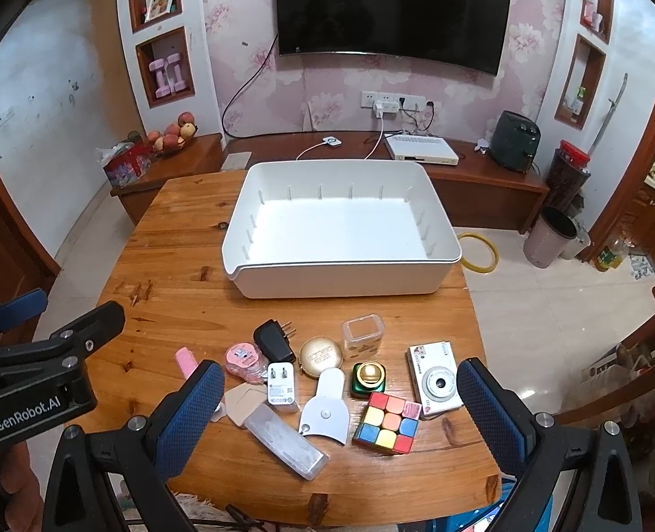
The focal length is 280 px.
Work out how far the pink correction tape dispenser at 245,361 is from the camera's viewpoint. (in centimetres) Roughly is fine. Don't use digits.
Thirty centimetres.
From the viewpoint of this shot, is the green bell-topped ornament at 369,379 under 60 centimetres away? Answer yes or no.
Yes.
From where this photo was taken, how far away is the white charger at 282,389 (centimetres)? Roughly is fine. Don't use digits.
Twenty-six centimetres.
Need the closer of the spot at 447,192 and the black plug adapter at 272,339 to the camera.
The black plug adapter at 272,339.
How much distance separates the camera from the round gold compact at 321,356 (centimetres)? Roughly is fine. Don't use digits.
Thirty-two centimetres.
